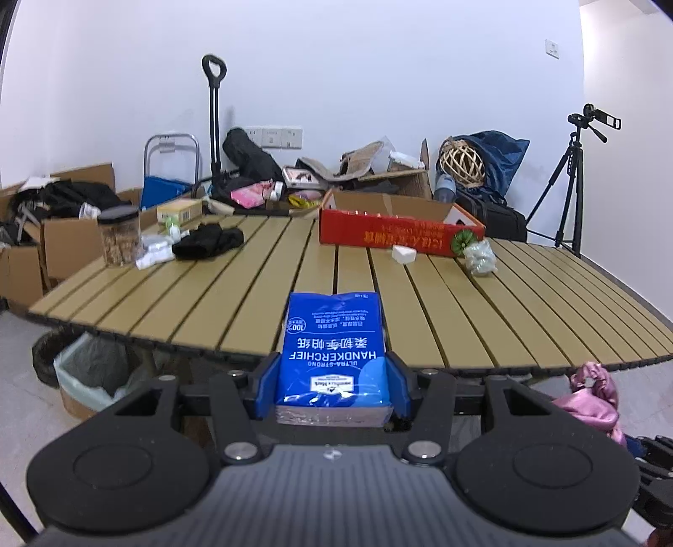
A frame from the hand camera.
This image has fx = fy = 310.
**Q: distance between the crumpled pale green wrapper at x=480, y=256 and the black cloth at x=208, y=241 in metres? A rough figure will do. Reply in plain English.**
The estimated distance from the black cloth at x=208, y=241 to the crumpled pale green wrapper at x=480, y=256 is 0.48 metres.

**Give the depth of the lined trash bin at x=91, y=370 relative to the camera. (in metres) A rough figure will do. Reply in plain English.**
The lined trash bin at x=91, y=370 appears at a camera distance of 0.51 metres.

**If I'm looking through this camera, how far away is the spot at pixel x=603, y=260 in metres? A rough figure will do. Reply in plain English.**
Along the camera's viewing axis, the spot at pixel x=603, y=260 is 1.91 metres out.

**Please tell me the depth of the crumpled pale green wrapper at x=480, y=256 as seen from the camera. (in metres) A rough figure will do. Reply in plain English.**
The estimated depth of the crumpled pale green wrapper at x=480, y=256 from the camera is 0.51 metres.

